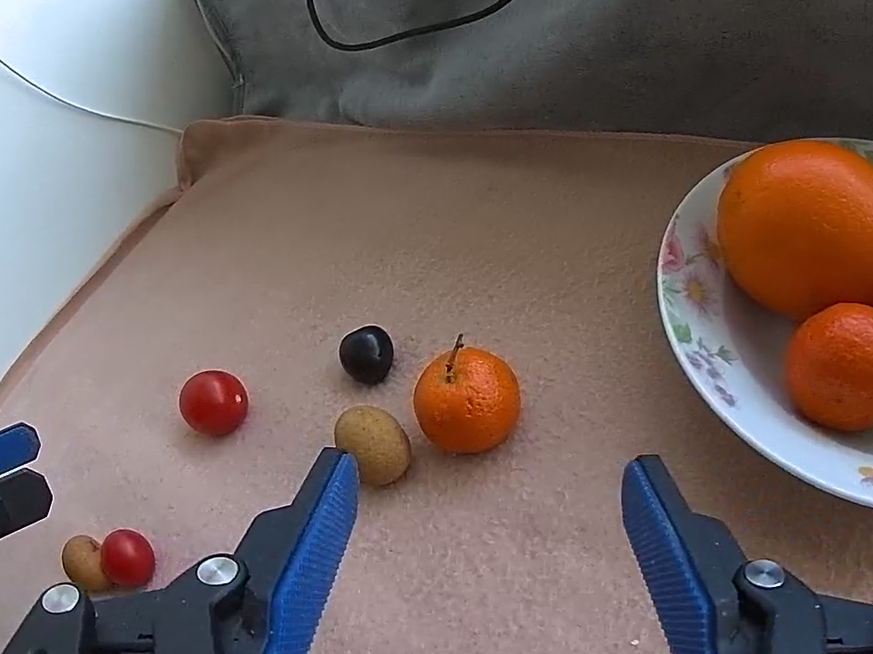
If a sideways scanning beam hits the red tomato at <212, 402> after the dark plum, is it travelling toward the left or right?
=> left
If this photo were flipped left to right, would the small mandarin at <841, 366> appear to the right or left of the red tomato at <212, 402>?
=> left
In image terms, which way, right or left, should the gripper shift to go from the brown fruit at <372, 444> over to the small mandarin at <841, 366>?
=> right
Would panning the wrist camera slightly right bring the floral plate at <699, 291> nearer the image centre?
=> yes
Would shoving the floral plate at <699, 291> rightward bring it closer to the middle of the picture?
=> no
